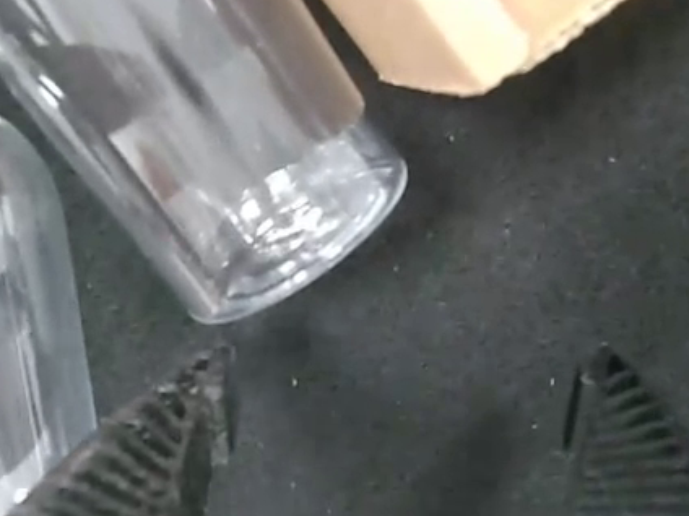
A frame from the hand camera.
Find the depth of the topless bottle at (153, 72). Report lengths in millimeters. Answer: 94 millimeters
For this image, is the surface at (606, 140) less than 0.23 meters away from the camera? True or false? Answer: True
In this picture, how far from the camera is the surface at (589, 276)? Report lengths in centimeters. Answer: 15.0 centimeters
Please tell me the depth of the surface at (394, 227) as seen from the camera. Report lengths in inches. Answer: 5.6 inches
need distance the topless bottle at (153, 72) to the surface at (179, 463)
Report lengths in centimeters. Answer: 5.3 centimeters
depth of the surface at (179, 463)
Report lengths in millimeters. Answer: 100 millimeters
